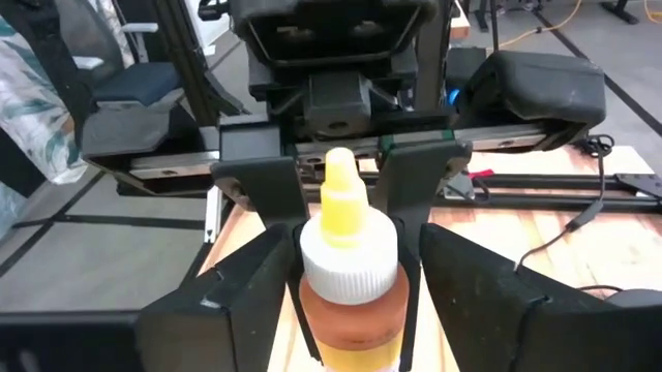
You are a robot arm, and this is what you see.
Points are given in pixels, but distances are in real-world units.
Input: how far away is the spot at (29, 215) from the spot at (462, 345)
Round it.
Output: 277 centimeters
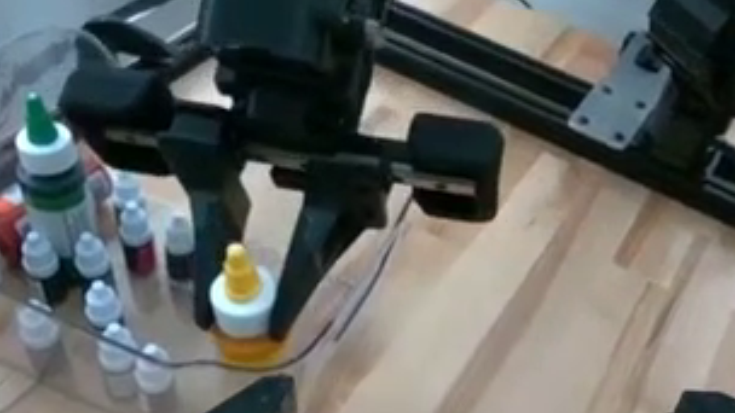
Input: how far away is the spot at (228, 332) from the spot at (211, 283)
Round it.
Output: 2 centimeters
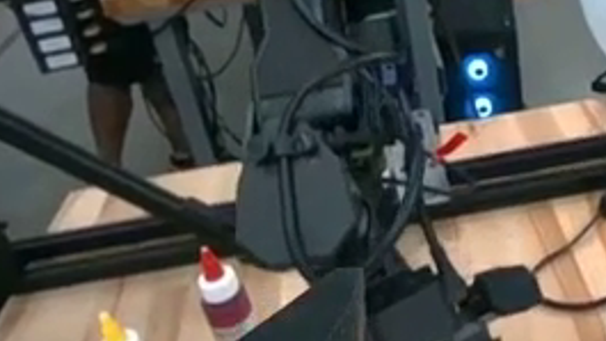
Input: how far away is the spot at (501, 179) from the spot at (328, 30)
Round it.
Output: 34 centimeters
